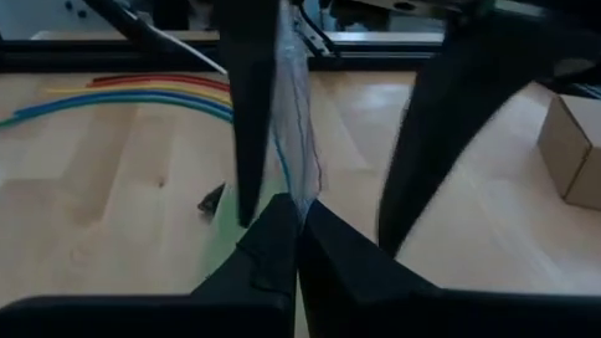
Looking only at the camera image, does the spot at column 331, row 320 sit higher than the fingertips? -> no
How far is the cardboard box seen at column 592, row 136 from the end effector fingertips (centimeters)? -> 32
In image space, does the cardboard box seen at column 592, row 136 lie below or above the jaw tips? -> above
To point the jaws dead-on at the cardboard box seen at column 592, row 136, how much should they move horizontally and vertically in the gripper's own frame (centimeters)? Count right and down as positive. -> [25, 4]
